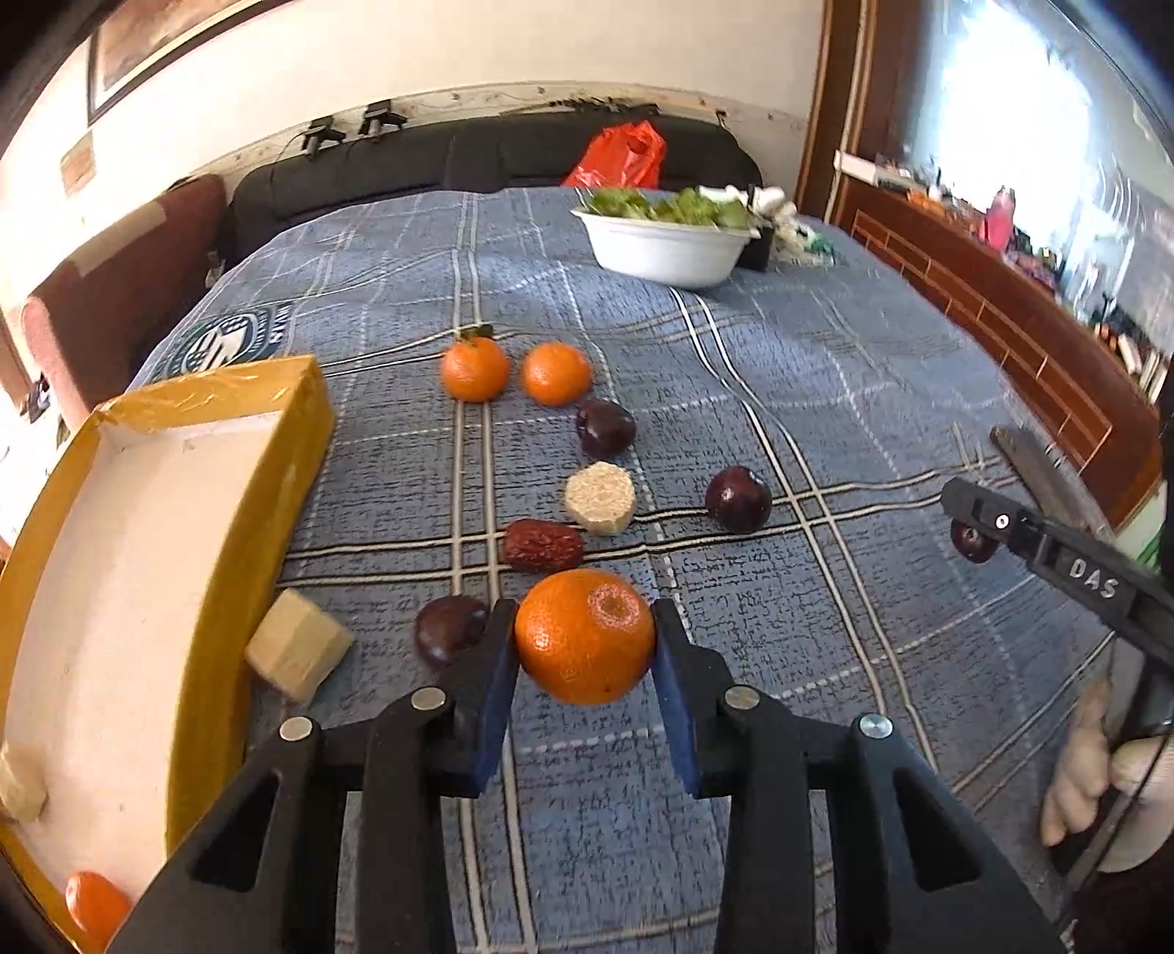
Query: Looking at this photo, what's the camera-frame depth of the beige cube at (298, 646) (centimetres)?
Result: I'd say 12.1 centimetres.
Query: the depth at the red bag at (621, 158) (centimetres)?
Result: Estimated at 83.6 centimetres.
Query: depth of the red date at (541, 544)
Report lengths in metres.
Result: It's 0.164 metres away.
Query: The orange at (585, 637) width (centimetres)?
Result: About 3.3 centimetres.
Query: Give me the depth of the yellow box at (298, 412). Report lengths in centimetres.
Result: Maybe 17.7 centimetres.
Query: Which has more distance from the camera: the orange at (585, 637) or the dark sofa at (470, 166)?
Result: I'd go with the dark sofa.
